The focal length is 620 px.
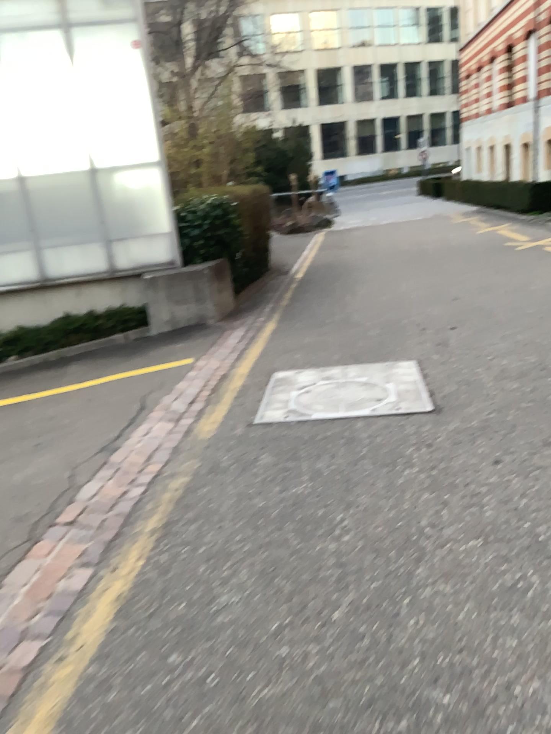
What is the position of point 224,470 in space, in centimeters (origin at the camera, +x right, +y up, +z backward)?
(-27, -59, -326)

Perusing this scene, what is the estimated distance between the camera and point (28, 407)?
15.9 ft

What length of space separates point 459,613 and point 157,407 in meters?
2.77

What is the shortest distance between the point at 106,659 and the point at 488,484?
1.74 metres

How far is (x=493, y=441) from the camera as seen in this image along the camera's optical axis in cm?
317

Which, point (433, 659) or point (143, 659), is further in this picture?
point (143, 659)

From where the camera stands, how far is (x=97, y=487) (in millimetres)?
3162

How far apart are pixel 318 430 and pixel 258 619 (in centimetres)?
162

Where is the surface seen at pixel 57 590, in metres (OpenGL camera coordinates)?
(-0.84, -0.89, -2.37)

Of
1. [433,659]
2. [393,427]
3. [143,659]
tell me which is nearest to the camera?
[433,659]

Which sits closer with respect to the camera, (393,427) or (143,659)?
(143,659)

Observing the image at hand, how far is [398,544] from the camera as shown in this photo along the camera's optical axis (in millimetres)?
2402

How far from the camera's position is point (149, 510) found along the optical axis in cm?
293

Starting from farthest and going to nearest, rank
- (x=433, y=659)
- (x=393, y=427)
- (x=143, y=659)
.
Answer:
(x=393, y=427) → (x=143, y=659) → (x=433, y=659)

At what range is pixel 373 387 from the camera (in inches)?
164

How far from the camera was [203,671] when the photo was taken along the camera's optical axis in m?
1.89

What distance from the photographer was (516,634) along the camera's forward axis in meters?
1.87

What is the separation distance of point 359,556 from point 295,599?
330 millimetres

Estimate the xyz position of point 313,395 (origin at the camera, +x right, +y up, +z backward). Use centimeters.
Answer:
(26, -25, -414)

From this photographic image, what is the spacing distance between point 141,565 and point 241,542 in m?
0.42

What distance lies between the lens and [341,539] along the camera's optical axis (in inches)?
98.2

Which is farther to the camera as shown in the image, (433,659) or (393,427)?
(393,427)

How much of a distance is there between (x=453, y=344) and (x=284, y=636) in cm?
336
